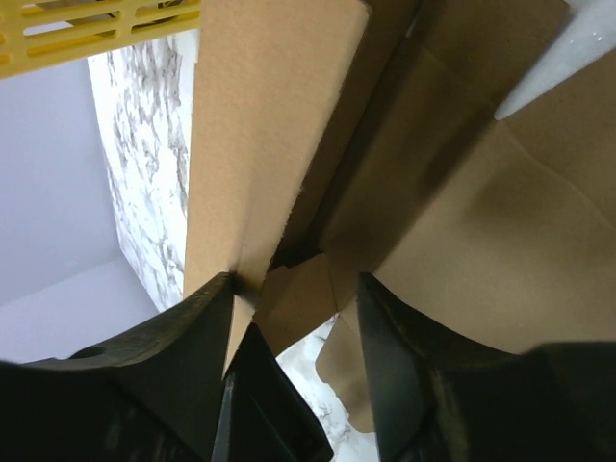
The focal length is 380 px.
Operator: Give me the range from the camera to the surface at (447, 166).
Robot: 0.161 m
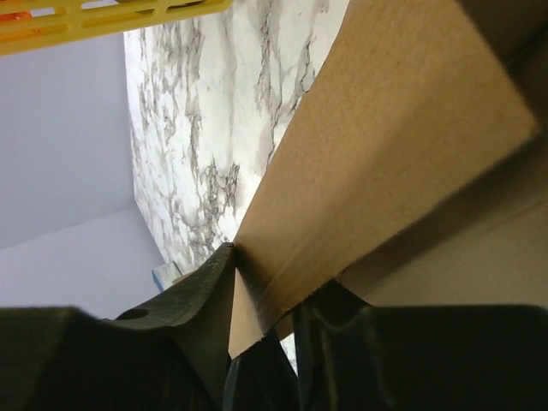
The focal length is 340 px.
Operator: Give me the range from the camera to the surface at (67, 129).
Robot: 0.595 m
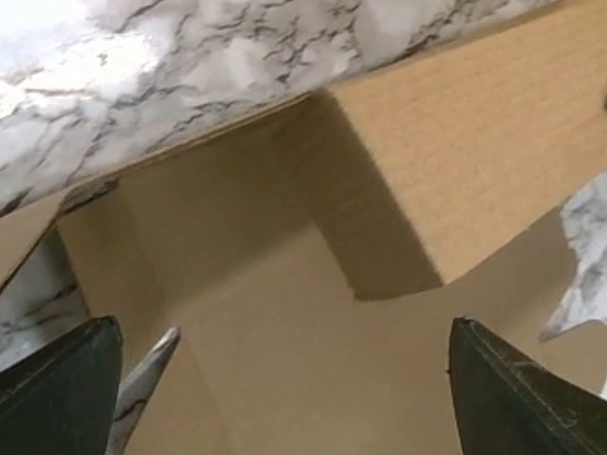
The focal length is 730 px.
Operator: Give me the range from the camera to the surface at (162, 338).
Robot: 0.221 m
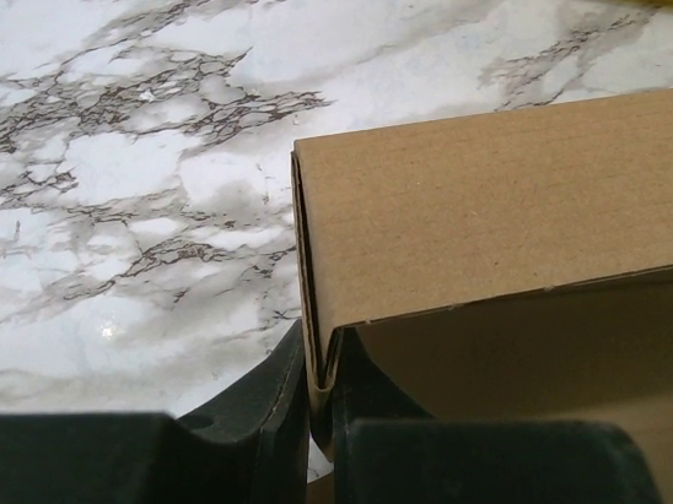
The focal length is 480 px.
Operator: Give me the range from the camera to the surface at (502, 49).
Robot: 0.241 m
